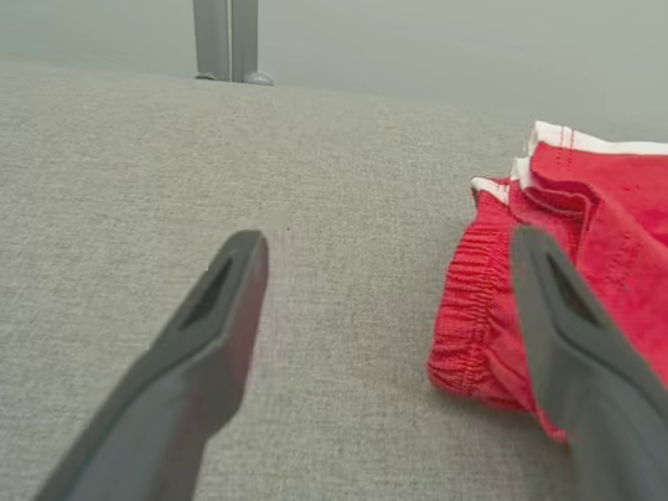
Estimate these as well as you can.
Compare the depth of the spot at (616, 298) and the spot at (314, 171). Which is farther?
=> the spot at (314, 171)
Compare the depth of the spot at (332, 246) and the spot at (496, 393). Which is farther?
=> the spot at (332, 246)
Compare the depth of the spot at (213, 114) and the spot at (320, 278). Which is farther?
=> the spot at (213, 114)
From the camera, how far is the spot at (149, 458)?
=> approx. 7.1 cm
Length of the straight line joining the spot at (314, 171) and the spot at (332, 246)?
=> approx. 6.2 cm
